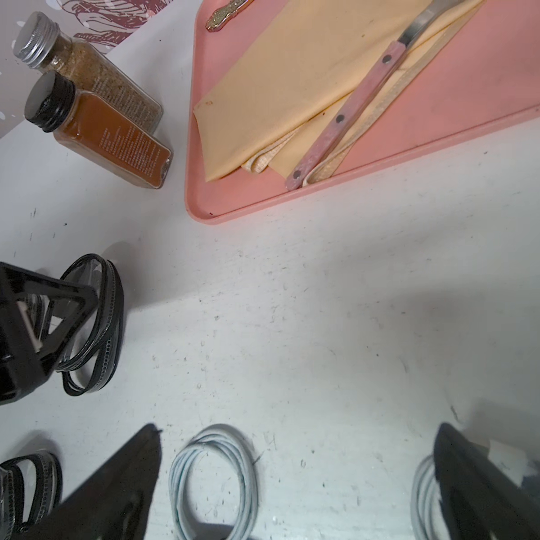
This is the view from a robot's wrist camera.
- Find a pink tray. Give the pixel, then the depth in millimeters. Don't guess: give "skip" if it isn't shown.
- (523, 93), 172 millimeters
